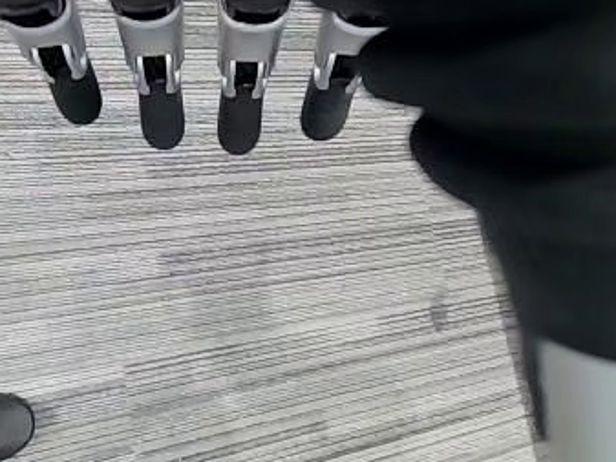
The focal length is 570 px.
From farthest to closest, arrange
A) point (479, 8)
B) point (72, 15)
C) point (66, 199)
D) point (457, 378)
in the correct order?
point (457, 378) > point (66, 199) > point (72, 15) > point (479, 8)

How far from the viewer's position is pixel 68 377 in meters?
0.571

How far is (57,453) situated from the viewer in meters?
0.560

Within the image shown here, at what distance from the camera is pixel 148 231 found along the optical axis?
24.72 inches

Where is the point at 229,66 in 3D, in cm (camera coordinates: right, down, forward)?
(-2.4, -4.9, 16.7)

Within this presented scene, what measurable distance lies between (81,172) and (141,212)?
0.264 ft

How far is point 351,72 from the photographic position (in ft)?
0.508

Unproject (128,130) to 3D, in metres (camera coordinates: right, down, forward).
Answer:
(-0.206, -0.116, 0.628)

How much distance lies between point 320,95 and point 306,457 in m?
0.607

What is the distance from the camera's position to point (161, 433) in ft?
2.009

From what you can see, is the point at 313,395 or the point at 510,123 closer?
the point at 510,123

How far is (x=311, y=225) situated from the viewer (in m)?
0.733

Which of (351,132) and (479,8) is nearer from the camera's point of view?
(479,8)

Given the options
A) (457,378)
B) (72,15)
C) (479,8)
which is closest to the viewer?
(479,8)

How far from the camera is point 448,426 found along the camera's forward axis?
31.80 inches

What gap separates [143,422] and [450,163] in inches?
23.75

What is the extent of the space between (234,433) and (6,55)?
1.623 ft

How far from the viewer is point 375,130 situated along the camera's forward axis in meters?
0.799

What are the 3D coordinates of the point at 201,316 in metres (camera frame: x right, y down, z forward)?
(-0.123, 0.100, 0.649)

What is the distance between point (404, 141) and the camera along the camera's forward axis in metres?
0.822

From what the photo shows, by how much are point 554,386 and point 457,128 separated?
0.127 ft

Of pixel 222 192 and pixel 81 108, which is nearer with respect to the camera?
pixel 81 108

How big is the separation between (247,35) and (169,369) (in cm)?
53.7
